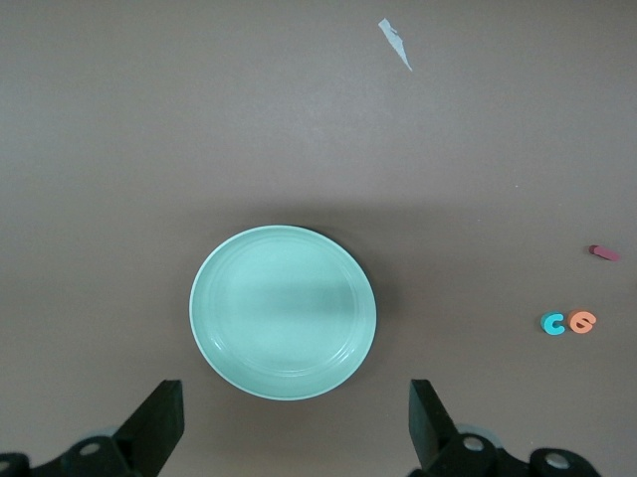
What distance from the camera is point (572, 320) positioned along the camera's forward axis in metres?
0.41

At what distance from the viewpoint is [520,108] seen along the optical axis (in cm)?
37.6

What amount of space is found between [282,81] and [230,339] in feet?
0.92

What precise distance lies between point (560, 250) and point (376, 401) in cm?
26.3

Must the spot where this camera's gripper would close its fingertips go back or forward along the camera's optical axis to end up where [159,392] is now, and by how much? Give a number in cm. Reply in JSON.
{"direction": "back", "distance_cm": 2.6}

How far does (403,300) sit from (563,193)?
0.20 meters

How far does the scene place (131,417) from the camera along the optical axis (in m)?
0.12

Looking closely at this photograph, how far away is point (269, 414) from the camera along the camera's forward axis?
46.1 cm

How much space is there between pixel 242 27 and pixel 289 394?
386 millimetres

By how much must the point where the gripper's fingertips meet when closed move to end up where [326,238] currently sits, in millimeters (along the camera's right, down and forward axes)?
(16, -67, 248)

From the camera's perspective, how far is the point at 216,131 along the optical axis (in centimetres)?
39.5

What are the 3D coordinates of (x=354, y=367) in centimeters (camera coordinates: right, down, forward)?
(3.6, 13.4, 41.5)

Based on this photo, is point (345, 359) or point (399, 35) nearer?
point (399, 35)

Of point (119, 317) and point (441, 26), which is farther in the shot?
point (119, 317)

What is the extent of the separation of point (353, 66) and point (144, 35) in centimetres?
20.9

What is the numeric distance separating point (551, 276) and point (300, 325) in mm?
276

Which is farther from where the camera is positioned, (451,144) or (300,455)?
(300,455)

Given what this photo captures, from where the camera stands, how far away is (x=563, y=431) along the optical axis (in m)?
0.45

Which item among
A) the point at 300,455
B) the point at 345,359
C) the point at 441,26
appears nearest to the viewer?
the point at 441,26

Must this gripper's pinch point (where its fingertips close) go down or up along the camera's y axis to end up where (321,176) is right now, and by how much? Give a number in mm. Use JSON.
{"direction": "up", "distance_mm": 131}

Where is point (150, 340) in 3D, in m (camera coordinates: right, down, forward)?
(-0.199, 0.114, 0.447)

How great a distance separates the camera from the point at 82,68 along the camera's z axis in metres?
0.39

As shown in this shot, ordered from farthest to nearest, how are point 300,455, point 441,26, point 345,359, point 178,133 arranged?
1. point 300,455
2. point 345,359
3. point 178,133
4. point 441,26

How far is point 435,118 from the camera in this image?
0.38m

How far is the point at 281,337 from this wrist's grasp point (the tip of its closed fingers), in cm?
27.5

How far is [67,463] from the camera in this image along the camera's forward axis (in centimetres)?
9.8

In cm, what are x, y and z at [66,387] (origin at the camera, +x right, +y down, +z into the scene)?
(-31.1, 17.6, 46.6)
